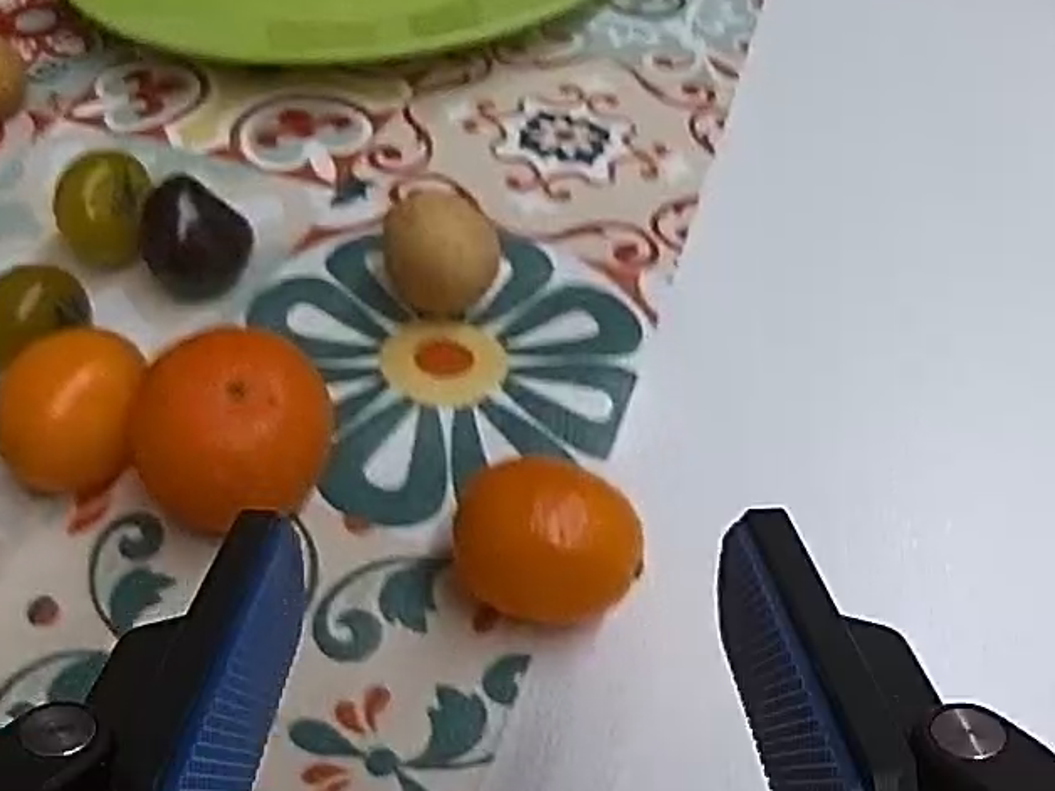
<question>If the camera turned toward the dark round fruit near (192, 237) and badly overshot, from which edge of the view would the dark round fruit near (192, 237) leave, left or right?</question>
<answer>Right.</answer>
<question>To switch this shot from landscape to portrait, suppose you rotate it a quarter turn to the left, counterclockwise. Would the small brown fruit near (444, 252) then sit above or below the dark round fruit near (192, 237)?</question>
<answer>Above.</answer>
